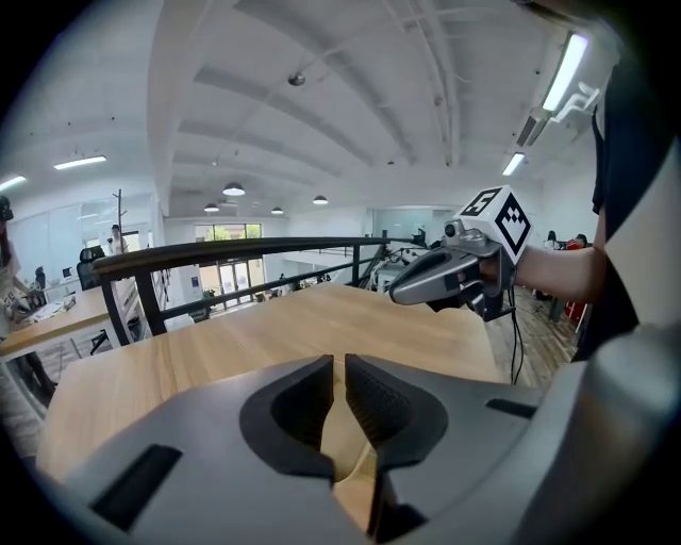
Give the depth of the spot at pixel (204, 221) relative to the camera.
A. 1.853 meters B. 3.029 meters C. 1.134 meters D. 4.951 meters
D.
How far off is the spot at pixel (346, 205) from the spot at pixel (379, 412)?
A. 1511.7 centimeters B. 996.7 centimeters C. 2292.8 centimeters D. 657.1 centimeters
D.
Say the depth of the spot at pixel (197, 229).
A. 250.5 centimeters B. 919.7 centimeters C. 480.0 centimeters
C.
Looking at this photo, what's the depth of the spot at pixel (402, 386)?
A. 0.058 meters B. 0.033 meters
A.
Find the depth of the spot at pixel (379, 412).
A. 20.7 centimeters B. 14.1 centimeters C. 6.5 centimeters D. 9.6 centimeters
C.
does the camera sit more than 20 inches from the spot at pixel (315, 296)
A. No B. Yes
B.
